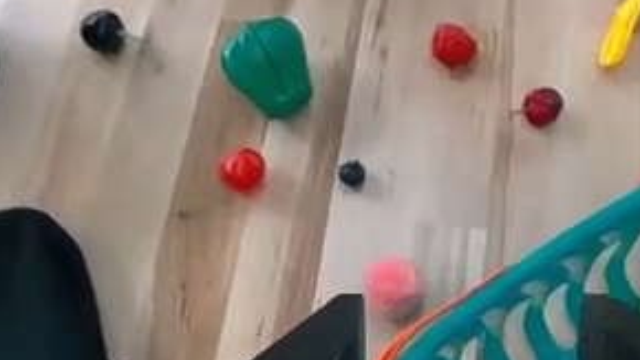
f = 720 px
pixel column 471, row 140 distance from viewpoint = 0.415 m.
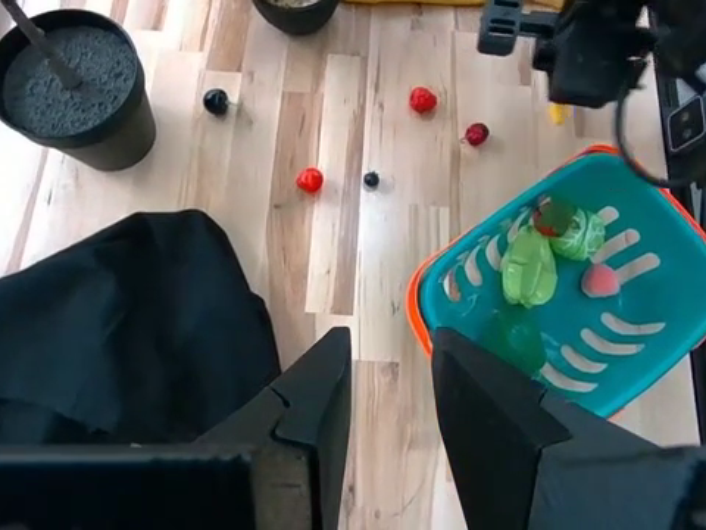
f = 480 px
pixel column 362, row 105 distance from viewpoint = 0.495 m.
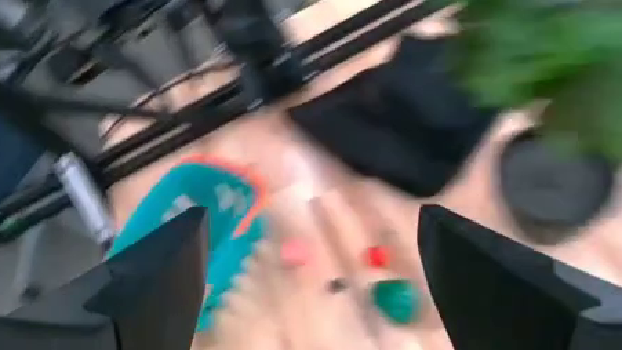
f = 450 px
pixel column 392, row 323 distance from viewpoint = 0.535 m.
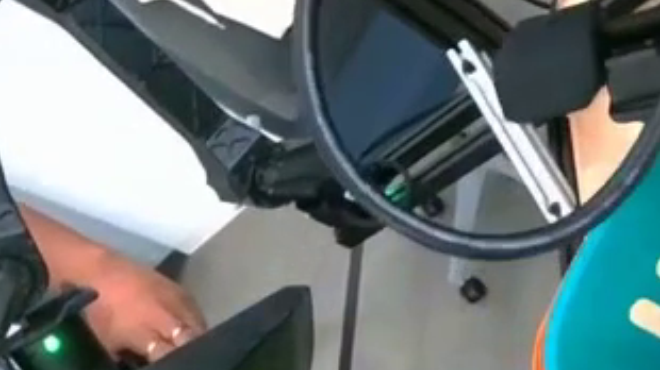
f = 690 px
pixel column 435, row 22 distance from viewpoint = 0.475 m.
